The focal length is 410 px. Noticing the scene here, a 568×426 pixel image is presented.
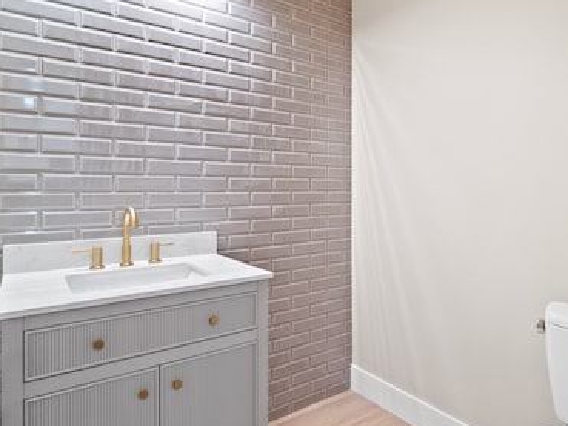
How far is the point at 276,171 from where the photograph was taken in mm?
2231

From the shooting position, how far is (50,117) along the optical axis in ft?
5.42

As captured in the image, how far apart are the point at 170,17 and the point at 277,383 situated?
192 cm

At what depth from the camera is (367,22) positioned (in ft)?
7.70

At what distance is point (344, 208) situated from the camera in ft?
8.28

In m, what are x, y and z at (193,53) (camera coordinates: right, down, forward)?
(-0.42, -0.75, 1.94)

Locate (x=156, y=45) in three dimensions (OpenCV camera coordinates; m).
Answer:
(-0.56, -0.75, 1.85)

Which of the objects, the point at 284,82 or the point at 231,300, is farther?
the point at 284,82

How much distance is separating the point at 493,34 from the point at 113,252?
187 cm

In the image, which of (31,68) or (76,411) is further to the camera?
(31,68)

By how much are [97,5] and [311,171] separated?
1279 mm

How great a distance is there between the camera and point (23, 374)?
4.06 ft

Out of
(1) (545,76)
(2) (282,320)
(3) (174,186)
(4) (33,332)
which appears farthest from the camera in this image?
(2) (282,320)

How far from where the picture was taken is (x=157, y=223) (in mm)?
1908

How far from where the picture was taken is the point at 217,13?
6.52 ft

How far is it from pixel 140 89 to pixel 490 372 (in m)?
1.97

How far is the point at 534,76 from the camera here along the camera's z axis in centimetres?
155

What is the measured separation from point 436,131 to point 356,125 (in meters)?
0.60

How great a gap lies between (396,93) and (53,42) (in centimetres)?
159

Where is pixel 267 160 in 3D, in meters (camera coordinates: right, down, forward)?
(-0.08, -0.28, 2.19)

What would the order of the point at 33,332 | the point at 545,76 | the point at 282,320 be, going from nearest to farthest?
the point at 33,332 → the point at 545,76 → the point at 282,320

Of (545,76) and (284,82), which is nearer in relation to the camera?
(545,76)

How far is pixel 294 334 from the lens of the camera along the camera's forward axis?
2.35 meters
